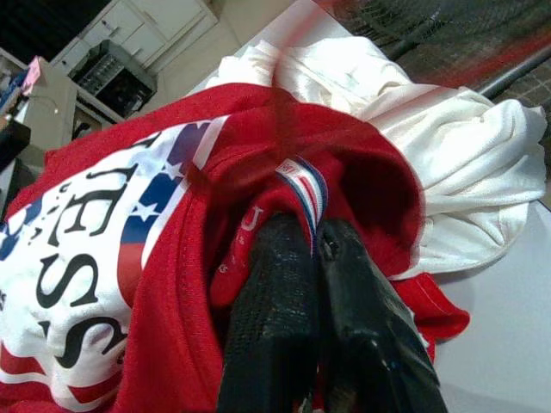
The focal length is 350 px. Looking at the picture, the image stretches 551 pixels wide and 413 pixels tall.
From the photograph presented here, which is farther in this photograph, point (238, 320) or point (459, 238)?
point (459, 238)

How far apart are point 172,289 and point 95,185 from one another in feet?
0.277

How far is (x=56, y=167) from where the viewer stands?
20.2 cm

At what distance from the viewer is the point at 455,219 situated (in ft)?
0.729

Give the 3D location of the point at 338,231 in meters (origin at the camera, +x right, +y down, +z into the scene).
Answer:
(0.014, 0.006, 0.078)

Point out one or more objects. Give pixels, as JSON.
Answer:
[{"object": "striped neck band", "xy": [303, 185]}]

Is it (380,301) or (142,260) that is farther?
(142,260)

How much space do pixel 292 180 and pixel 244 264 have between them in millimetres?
25

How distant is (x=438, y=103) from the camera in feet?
0.856

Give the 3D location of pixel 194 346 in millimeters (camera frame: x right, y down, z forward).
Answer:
(-20, 35, 87)

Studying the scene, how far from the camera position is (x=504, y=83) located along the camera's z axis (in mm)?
620

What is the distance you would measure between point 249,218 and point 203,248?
17 mm

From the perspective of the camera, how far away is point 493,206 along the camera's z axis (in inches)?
8.58

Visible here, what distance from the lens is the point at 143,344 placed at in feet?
0.312

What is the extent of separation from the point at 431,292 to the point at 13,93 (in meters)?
1.205

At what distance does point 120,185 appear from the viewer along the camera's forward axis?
0.141 meters

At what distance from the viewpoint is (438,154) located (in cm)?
24.1

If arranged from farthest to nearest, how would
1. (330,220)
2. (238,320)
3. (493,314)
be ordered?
(493,314) > (330,220) > (238,320)
